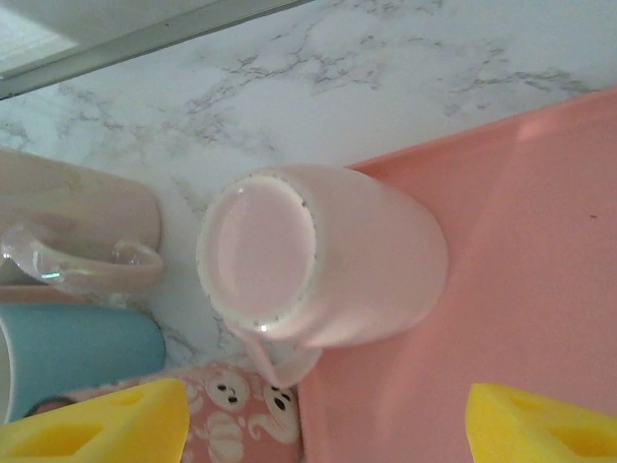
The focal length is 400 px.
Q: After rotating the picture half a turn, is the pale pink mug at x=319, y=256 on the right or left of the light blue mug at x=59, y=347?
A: left
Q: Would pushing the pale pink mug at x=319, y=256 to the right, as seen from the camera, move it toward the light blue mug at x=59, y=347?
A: no
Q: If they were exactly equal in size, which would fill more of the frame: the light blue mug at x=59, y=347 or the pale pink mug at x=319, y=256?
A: the pale pink mug
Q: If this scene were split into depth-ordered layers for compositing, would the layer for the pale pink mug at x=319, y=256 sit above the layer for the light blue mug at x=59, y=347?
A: yes
